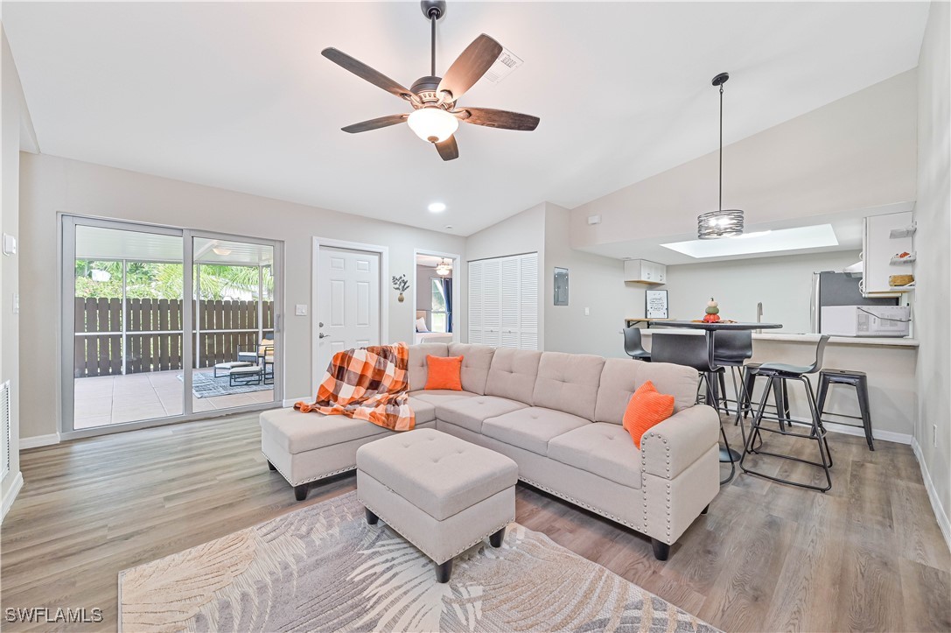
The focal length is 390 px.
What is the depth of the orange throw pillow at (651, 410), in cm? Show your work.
Opposite edges: (631, 439), (674, 397)
True size: about 32.8 cm
Size in pixels = sqrt((674 - 631)^2 + (439 - 397)^2) = 60 px
Distance = focal length * true size / size in pixels = 390 * 32.8 / 60 = 213.2 cm
